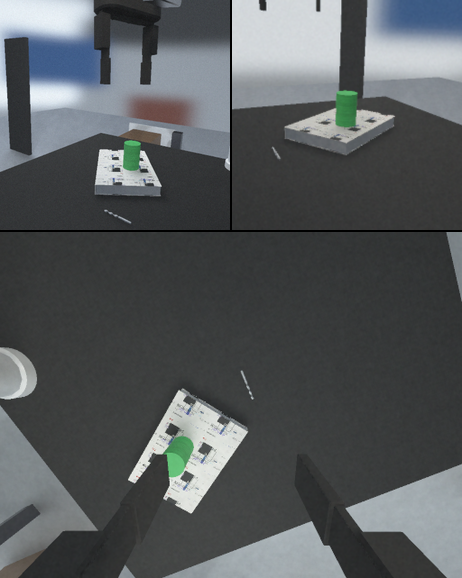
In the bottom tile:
Tell me how much farther the gripper must advance to line up with the drill bit at pixel (246, 383). Use metres. Return JSON.

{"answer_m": 0.229}

Tell me how much farther the gripper must advance to line up with the cylinder at pixel (178, 454). Use metres. Return JSON.

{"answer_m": 0.148}

Tell me how much farther the gripper must advance to line up with the book at pixel (206, 451). Use metres. Return JSON.

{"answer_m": 0.209}

Tell me if the tool tip is pointed at the cylinder at pixel (178, 454) with no more than 0.05 m of miss. Return JSON.

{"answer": false}

What's the planar correction from the current tool axis to the drill bit at pixel (246, 383) in metres? Return JSON. Count right and up as positive.

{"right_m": 0.026, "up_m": 0.024}

How far must the arm move sideways so the gripper is aligned with the book at pixel (206, 451) in metres? Return JSON. Positive means right.

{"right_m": -0.046}

